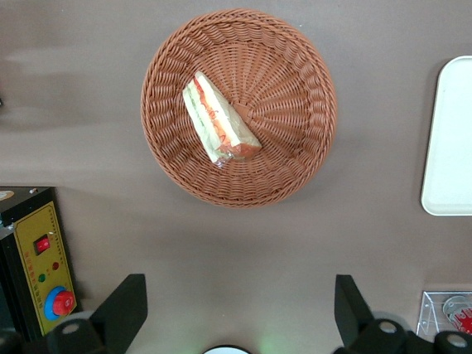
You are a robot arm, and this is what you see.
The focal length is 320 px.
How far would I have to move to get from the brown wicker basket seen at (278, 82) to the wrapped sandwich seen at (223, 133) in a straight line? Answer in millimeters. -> 143 mm
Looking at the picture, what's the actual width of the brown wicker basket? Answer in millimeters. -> 285 mm
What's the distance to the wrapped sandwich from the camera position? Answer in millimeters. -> 418 mm
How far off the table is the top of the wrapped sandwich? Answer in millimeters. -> 133 mm
